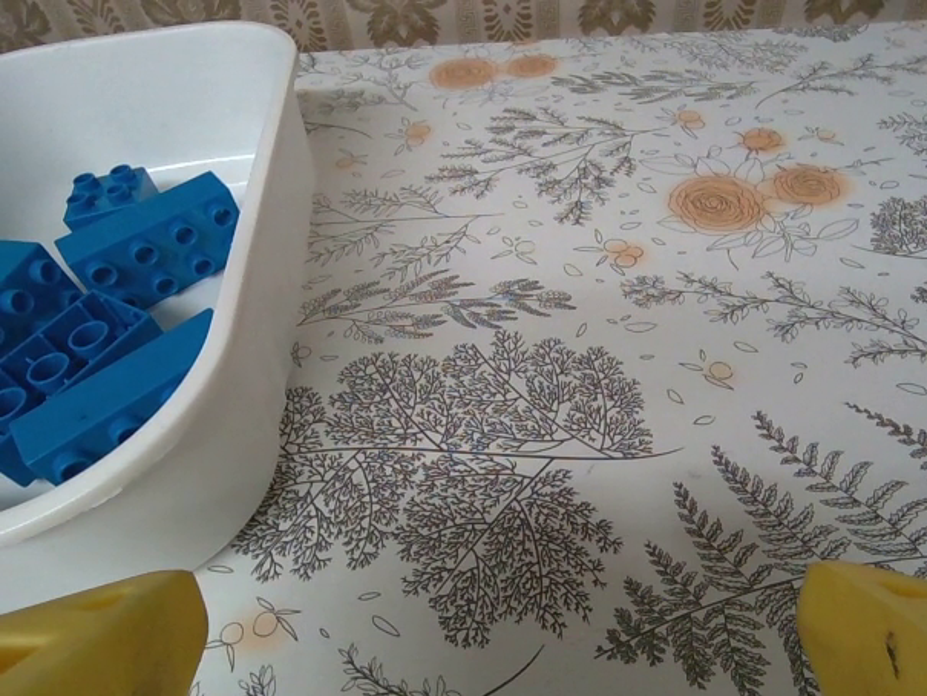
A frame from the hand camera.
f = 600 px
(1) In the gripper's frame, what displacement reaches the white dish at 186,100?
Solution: left: 143 millimeters / up: 68 millimeters / forward: 234 millimeters
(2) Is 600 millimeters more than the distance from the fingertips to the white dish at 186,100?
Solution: yes
